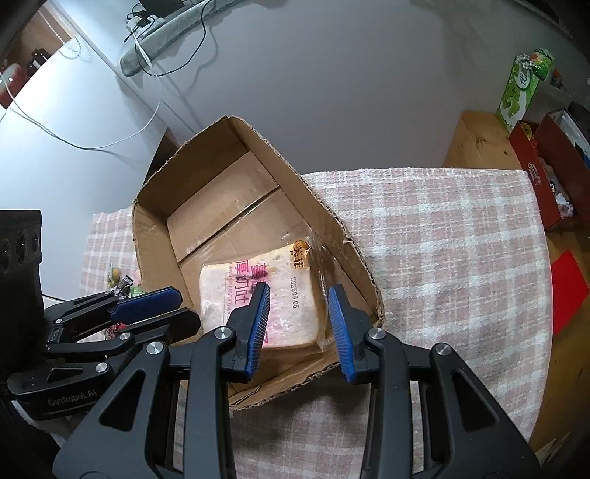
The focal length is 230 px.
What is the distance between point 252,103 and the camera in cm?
57.0

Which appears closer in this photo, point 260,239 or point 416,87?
point 260,239

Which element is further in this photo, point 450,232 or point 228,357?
point 450,232

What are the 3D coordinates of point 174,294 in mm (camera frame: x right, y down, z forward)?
(-92, 47, 149)

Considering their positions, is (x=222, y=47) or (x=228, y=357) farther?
(x=222, y=47)

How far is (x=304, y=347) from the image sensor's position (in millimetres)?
148

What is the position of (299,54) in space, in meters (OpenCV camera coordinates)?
(0.008, -0.425, 0.418)

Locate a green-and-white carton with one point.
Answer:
(520, 88)

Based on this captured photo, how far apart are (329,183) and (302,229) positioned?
58 millimetres

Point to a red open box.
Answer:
(546, 173)

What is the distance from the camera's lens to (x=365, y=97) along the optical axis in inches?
20.57

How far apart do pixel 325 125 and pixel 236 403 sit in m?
0.70

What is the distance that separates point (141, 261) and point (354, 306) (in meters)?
0.21

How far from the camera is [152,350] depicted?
61 mm

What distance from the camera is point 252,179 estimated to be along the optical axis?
25.5 cm

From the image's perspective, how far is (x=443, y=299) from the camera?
16.1cm

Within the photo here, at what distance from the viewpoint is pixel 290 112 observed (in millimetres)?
598

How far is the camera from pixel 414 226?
0.627 ft

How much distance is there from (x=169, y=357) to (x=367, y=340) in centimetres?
7.4
